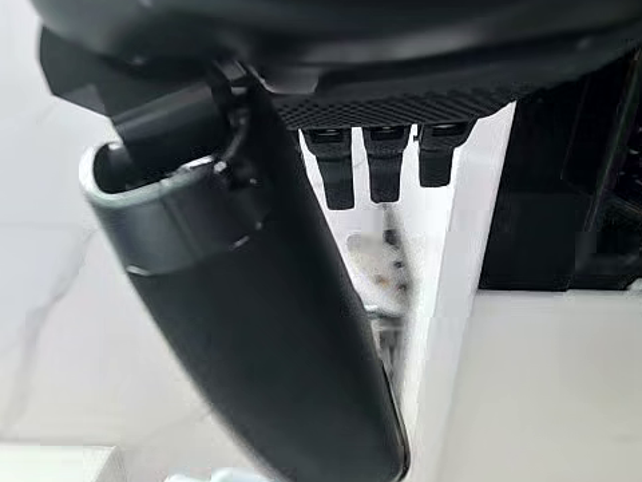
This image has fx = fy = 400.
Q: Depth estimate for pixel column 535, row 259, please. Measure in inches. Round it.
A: 15 inches
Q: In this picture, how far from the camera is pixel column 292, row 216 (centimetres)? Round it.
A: 6 centimetres
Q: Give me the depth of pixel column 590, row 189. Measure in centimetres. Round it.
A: 36 centimetres
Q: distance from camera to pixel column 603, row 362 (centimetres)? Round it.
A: 45 centimetres
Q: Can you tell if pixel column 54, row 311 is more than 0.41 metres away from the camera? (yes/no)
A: yes
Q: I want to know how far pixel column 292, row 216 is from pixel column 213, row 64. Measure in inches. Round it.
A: 1 inch
